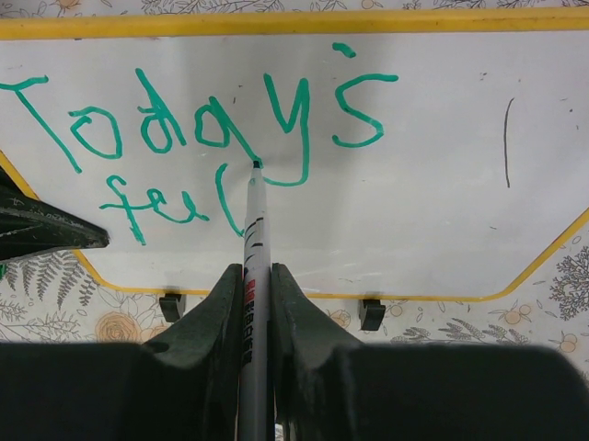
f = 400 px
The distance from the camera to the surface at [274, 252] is 9.9 in.
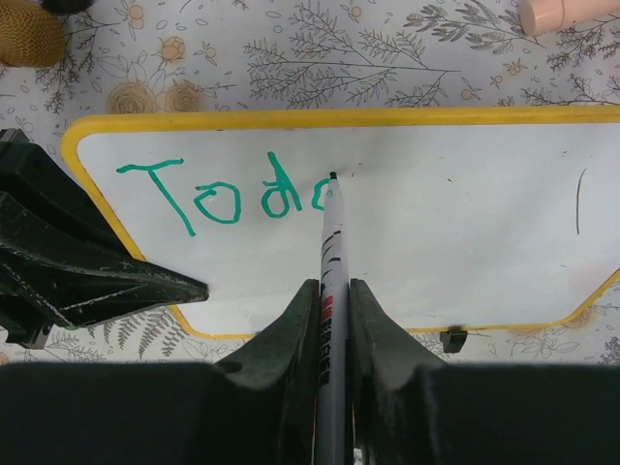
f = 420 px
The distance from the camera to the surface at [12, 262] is 8.1 in.
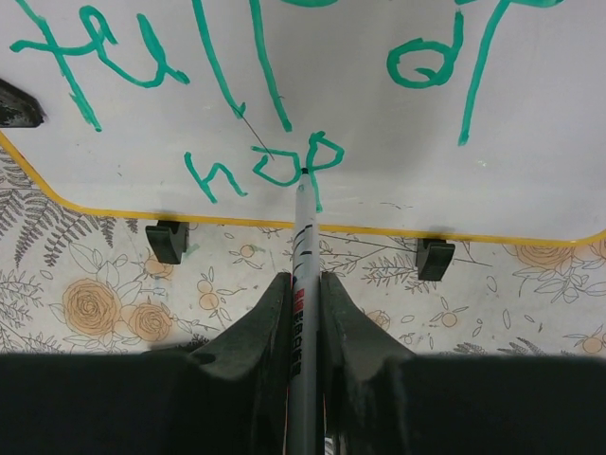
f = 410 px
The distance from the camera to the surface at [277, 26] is 5.0 in.
